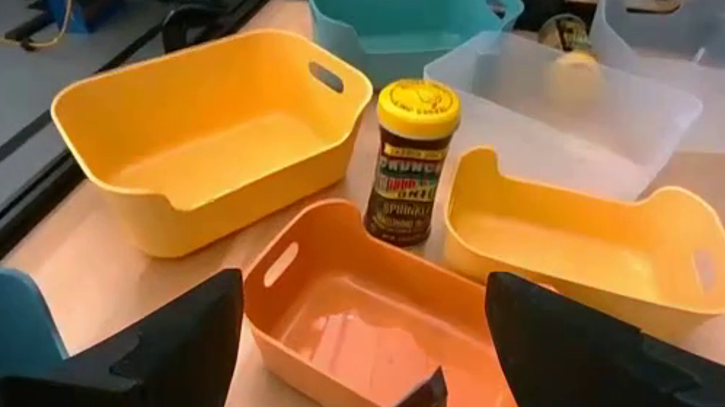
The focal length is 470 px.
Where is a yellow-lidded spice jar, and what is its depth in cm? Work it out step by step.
Pixel: (417, 163)
Edges: (377, 159), (443, 166)
Apparent size = sqrt((443 - 377)**2 + (166 - 159)**2) = 66 px
Actual size ~ 4.1 cm
Distance = focal length * actual size / apparent size = 470 * 4.1 / 66 = 29.2 cm
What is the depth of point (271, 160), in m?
0.406
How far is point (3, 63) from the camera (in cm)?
227.1
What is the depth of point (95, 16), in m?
2.848
